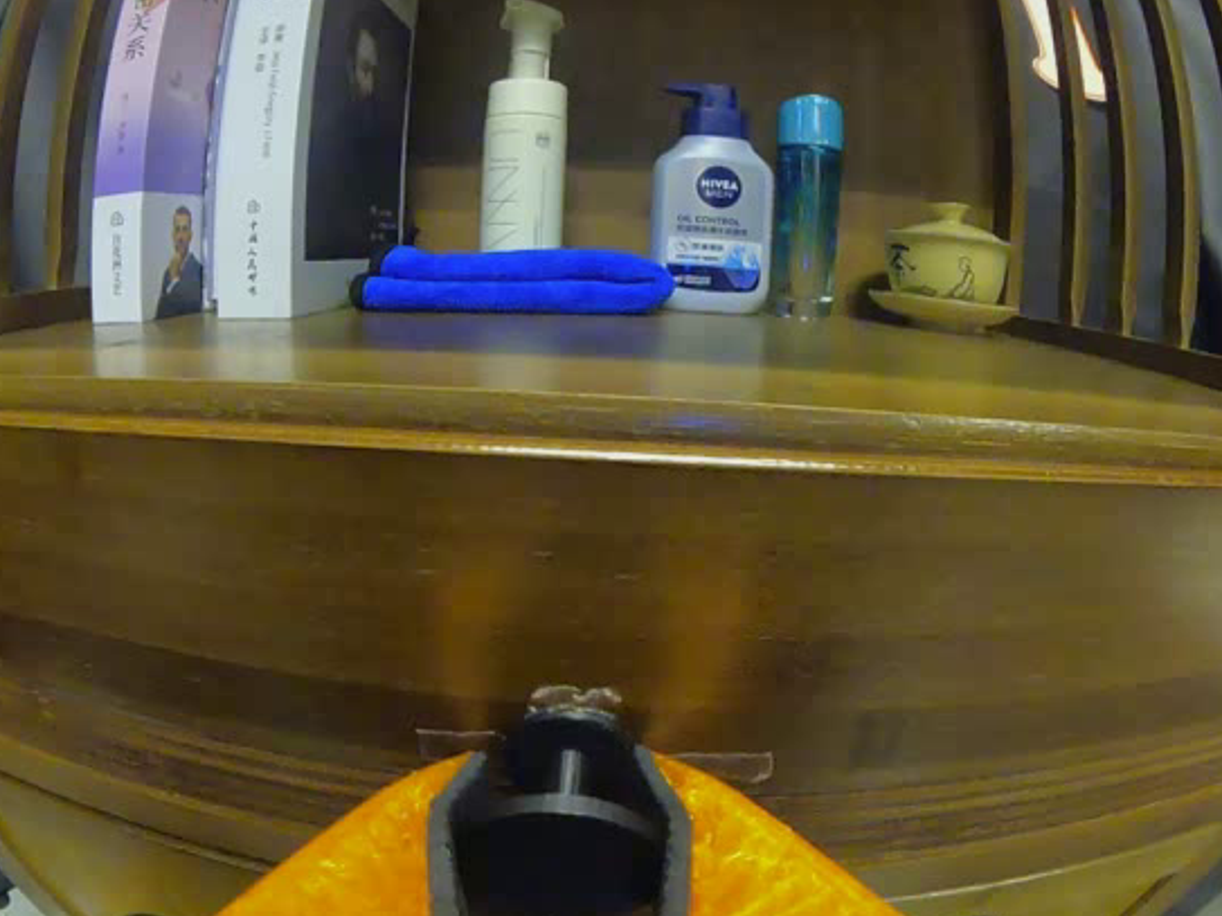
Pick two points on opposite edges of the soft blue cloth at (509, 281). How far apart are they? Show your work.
True size ≈ 13.4 cm
Opposite edges: (363, 281), (674, 281)
Size in pixels = 674 - 363 = 311 px
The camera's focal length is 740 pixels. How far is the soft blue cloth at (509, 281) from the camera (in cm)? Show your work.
Depth = focal length × true size / size in pixels = 740 × 13.4 / 311 = 31.9 cm
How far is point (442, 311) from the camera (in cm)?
30.3
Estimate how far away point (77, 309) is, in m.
0.29
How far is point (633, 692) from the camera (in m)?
0.14
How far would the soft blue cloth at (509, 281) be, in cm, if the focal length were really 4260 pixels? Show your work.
Depth = focal length × true size / size in pixels = 4260 × 13.4 / 311 = 183.5 cm
